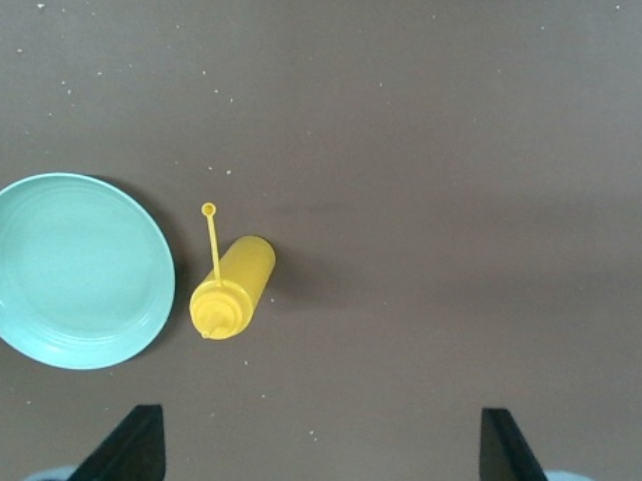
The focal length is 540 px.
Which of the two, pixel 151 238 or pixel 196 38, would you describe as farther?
pixel 151 238

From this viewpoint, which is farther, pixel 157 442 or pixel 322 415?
pixel 322 415

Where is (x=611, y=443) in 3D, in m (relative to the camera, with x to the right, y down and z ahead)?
(0.328, 0.230, 0.589)

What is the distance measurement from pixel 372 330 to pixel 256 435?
6.92 inches

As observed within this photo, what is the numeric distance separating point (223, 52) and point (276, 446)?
0.417 m

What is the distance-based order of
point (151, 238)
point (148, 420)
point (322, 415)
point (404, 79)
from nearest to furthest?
point (148, 420) → point (404, 79) → point (151, 238) → point (322, 415)

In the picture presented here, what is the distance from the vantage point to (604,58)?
48.9 centimetres

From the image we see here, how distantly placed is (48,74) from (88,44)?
0.161 feet

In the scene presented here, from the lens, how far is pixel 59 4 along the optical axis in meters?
0.503

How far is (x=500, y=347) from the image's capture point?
56.6cm

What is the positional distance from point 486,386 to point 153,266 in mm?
369

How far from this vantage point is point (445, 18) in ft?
1.603

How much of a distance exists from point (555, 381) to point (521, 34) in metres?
0.364

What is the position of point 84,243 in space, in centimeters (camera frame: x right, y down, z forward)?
(-23.2, 0.3, 55.2)

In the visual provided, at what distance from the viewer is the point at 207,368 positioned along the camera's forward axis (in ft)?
1.924

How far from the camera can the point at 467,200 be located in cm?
52.8

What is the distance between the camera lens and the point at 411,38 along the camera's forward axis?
1.621 ft

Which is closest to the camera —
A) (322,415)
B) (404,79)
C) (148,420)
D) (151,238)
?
(148,420)

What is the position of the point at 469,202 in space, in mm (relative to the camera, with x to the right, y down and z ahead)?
(148, -38, 528)

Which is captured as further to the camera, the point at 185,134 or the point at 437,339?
the point at 437,339

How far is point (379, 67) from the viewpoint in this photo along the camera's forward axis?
0.502 metres

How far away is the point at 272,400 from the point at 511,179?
1.120 ft

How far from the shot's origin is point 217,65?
0.509 meters
